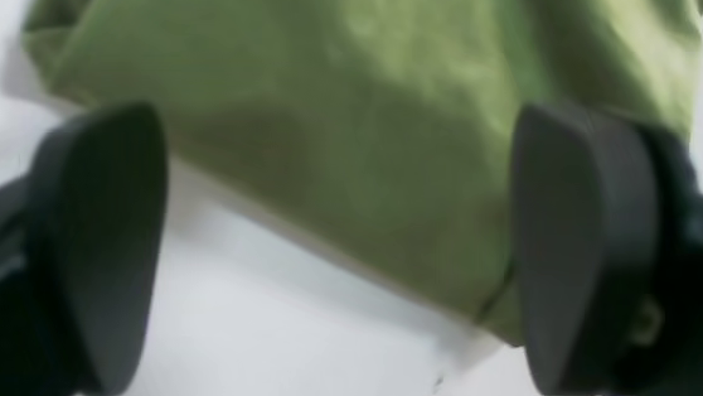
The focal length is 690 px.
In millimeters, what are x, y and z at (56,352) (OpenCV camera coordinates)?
(-37, 20, 87)

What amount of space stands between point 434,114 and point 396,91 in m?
0.013

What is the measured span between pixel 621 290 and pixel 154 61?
14.2 cm

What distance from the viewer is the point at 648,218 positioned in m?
0.078

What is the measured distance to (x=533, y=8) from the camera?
21.0cm

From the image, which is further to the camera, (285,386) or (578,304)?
(285,386)

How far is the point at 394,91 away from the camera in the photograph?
0.192 meters

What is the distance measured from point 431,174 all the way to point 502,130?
0.086ft

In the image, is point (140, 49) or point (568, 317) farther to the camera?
point (140, 49)

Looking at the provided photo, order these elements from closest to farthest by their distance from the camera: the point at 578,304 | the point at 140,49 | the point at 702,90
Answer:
the point at 578,304 < the point at 140,49 < the point at 702,90

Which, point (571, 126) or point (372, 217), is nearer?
point (571, 126)

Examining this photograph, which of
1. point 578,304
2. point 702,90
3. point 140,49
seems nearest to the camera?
point 578,304

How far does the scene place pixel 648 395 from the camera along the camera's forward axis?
0.088 metres

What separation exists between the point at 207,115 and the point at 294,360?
7.8 cm

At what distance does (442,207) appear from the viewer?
202mm

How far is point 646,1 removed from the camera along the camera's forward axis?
218 millimetres

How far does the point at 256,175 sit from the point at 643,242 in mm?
133

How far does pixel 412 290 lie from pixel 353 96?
6.3 cm

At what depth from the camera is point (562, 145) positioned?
90mm

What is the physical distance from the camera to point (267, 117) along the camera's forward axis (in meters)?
0.190

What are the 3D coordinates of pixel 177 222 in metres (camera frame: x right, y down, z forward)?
(-0.049, 0.007, 0.194)

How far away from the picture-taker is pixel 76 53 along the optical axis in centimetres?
17.8

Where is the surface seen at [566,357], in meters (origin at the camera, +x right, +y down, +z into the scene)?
(0.027, 0.020, 0.085)
